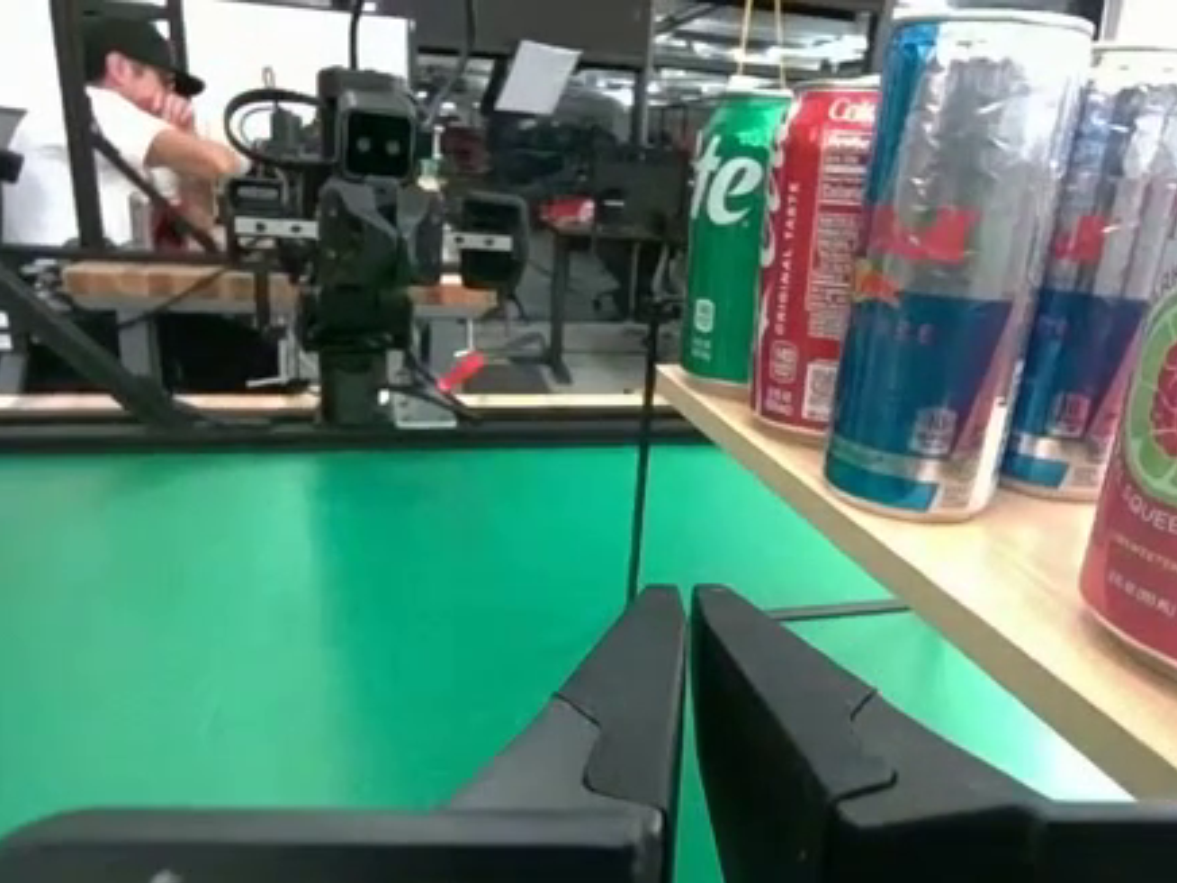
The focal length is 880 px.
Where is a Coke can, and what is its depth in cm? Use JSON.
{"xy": [819, 166], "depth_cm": 29.5}
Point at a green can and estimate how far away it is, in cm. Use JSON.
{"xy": [727, 198], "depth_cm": 36.1}
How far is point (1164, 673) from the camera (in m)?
0.185
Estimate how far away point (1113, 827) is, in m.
0.034
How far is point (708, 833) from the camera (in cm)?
35.8
